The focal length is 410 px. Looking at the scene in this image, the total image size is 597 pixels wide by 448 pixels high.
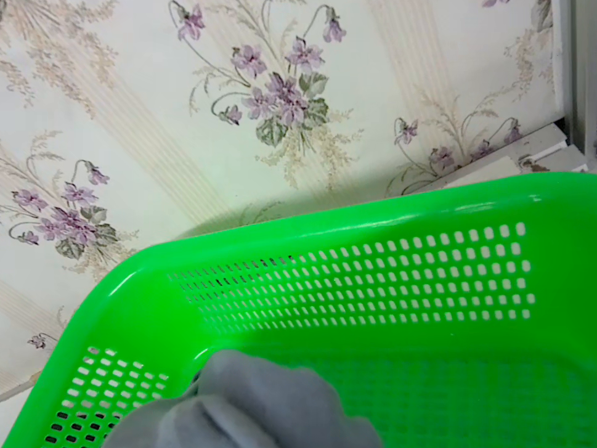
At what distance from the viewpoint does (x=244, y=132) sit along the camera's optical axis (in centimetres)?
34.3

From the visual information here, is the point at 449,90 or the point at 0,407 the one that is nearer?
the point at 449,90

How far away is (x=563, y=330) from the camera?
225 mm

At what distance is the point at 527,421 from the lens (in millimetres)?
218

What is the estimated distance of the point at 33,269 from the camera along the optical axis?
0.409m

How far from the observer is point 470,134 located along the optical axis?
36.4 cm

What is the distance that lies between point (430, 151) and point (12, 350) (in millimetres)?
493

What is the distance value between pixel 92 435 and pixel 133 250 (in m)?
0.161

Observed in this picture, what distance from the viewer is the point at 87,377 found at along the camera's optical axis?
30.2 centimetres

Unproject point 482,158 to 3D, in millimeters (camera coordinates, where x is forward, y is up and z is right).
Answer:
(363, 54, 163)

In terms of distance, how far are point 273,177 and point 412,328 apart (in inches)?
6.86

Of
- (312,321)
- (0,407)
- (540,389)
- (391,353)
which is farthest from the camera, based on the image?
(0,407)

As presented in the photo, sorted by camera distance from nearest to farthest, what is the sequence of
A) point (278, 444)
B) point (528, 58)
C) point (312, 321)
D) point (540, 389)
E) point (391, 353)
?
1. point (278, 444)
2. point (540, 389)
3. point (391, 353)
4. point (312, 321)
5. point (528, 58)

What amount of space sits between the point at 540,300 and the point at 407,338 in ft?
0.284

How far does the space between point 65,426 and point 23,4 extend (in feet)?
0.844

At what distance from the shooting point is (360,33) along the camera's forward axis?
0.995ft

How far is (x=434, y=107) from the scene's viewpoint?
0.344m

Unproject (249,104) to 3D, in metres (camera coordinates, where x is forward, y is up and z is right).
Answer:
(0.330, 0.086, -0.037)

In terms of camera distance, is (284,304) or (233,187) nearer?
(284,304)

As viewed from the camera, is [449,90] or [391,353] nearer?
[391,353]

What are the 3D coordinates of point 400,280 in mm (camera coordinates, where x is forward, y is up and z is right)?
(249, -32, 63)

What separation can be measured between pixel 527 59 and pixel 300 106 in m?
0.182

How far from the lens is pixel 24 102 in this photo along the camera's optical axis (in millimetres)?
310
